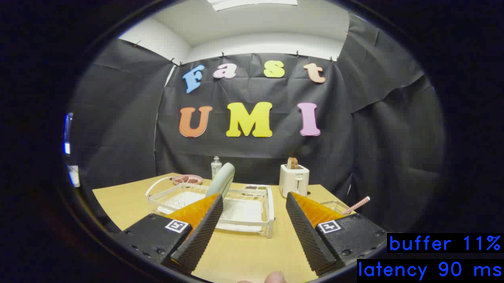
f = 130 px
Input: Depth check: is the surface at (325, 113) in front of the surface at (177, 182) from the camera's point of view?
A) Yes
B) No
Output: B)
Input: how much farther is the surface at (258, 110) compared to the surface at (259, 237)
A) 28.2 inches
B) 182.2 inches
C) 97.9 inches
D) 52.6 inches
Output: A)
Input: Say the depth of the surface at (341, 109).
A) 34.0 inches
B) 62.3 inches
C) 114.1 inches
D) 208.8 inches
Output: A)
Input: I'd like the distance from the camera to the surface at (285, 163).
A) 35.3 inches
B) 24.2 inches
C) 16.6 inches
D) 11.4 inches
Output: A)
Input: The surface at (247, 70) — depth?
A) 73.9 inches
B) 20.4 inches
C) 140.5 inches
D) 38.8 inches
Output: D)
